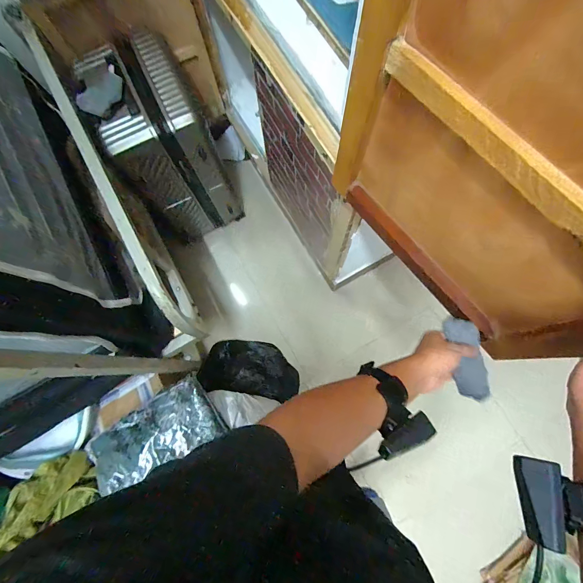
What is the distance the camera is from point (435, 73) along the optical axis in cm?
29.7

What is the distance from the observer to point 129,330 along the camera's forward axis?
785mm

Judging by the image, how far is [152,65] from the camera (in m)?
0.873

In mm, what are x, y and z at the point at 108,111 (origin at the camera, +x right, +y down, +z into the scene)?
(-477, -470, 825)

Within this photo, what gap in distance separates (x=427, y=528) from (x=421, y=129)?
149.5cm

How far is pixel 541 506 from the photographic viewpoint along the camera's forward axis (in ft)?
0.929

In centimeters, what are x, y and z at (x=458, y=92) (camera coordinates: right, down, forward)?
(15.4, -18.3, 29.0)

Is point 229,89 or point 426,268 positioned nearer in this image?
point 426,268

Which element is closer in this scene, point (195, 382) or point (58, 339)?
point (58, 339)

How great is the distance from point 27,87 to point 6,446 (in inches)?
37.89

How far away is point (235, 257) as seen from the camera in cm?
142.5

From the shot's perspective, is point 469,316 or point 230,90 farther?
point 230,90

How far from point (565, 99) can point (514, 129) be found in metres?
0.041

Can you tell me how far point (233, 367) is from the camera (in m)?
1.241

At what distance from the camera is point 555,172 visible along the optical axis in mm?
268

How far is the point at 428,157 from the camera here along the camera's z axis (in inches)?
15.22

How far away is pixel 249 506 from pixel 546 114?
447mm

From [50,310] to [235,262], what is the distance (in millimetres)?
874

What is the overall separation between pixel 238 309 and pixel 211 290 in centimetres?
14.6

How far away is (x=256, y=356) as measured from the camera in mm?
1287

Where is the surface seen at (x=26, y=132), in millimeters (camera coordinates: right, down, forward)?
(-600, -359, 713)

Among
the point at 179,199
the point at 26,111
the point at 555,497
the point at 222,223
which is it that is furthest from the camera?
the point at 222,223

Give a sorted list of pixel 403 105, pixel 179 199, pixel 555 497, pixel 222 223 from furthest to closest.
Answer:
1. pixel 222 223
2. pixel 179 199
3. pixel 403 105
4. pixel 555 497
